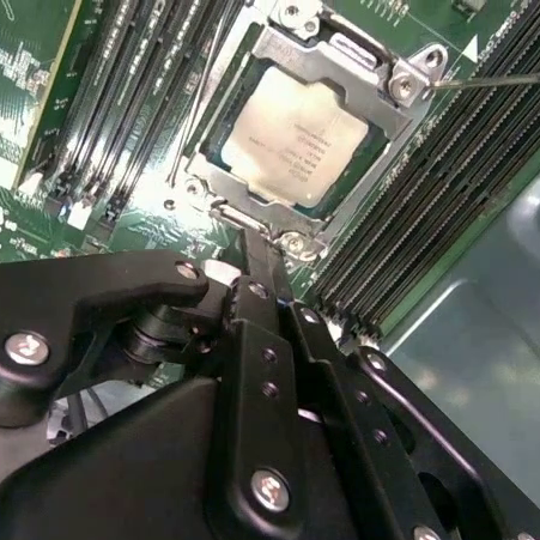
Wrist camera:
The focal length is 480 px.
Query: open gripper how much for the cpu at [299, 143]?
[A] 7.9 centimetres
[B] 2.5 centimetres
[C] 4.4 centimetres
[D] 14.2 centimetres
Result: [C]
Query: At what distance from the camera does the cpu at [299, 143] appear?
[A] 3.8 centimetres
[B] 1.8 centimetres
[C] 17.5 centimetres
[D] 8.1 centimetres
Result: [C]
